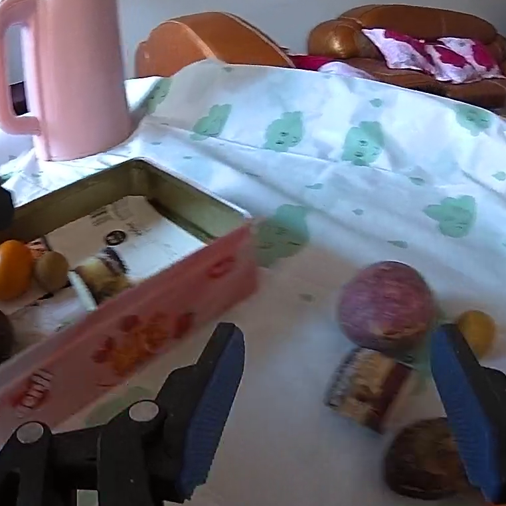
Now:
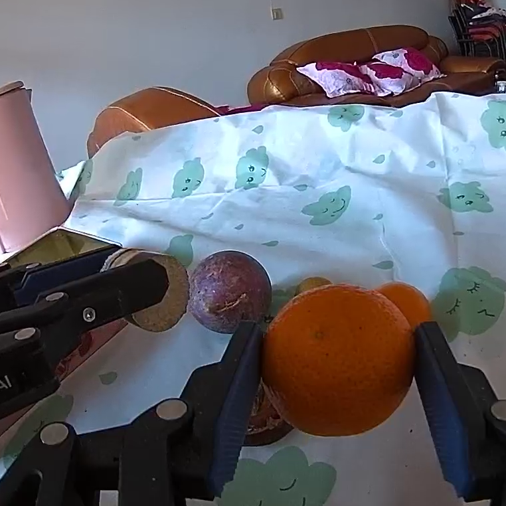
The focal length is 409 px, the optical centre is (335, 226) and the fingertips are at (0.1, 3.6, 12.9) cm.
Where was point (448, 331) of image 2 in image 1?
out of view
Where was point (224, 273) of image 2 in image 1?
[405, 295]
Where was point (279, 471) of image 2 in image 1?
out of view
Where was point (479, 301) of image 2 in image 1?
out of view
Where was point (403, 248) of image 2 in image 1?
out of view
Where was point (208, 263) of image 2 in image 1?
[385, 277]
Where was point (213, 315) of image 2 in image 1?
[382, 339]
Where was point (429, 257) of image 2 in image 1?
out of view
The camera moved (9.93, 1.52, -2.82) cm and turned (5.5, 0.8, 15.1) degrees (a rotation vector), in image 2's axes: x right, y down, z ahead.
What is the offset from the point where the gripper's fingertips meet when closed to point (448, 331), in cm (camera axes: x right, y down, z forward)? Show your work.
Match in image 1: out of view, so can't triangulate
Depth by eye ≈ 19.6 cm
Right of the camera ≈ 5.7 cm
Down from the camera ≈ 5.3 cm
From the fingertips = (right, down, depth) - fingertips = (5.7, 5.3, 19.6) - (0.1, 3.6, 12.9) = (5.6, 1.7, 6.7) cm
Between the fingers? no
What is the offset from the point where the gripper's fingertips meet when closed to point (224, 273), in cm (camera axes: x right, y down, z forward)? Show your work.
Match in image 1: (405, 295)
Lens distortion: small
Corrected for the turn = (405, 295) rotated by (-5.5, -0.8, -15.1) degrees = (421, 315)
Disparity in x = 421 - 224 = 197 px
Pixels from centre = 421 - 335 = 86 px
Depth = (focal length × move right - pixels from centre × move ahead) / disparity = (409 × 9.93 - 86 × (-2.82)) / 197 = (4061.37 - (-242.52)) / 197 = 4303.89 / 197 = 21.8 cm
Right of the camera ≈ -6.1 cm
Down from the camera ≈ 2.6 cm
From the fingertips = (right, down, depth) - fingertips = (-6.1, 2.6, 21.8) - (0.1, 3.6, 12.9) = (-6.2, -1.0, 8.9) cm
Between the fingers? no
